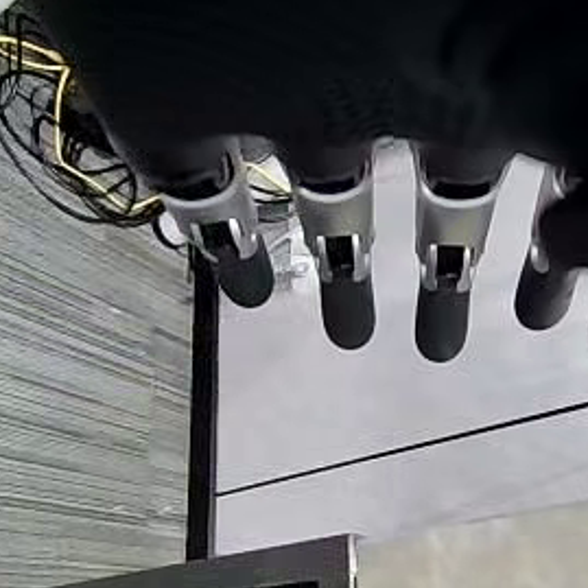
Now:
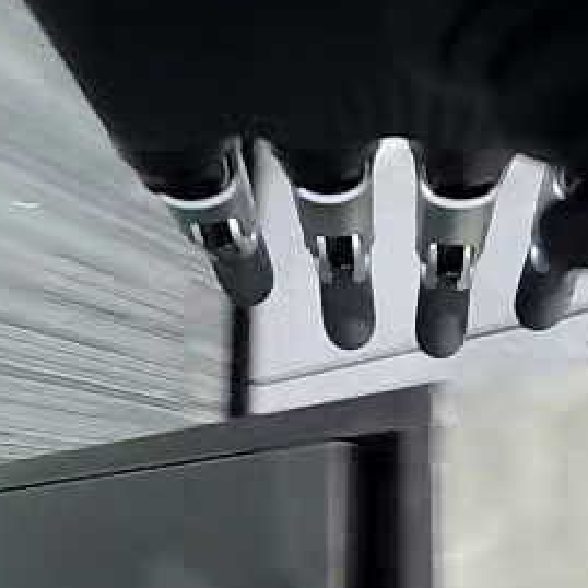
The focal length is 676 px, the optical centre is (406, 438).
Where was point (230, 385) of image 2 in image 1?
[190, 497]
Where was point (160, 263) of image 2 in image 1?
[122, 381]
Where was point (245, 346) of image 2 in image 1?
[210, 453]
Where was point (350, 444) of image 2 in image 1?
out of view
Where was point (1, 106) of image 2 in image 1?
out of view
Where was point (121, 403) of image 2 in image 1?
[76, 521]
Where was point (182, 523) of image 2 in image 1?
out of view
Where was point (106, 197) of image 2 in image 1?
[65, 320]
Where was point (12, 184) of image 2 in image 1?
out of view
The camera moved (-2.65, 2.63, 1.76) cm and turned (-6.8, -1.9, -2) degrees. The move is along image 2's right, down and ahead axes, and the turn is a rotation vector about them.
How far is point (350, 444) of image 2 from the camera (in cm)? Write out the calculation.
In image 1: out of view, so can't triangulate
Depth ≈ 27.6 cm
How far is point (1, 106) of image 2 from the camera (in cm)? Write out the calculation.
In image 1: out of view, so can't triangulate
Depth ≈ 67.8 cm
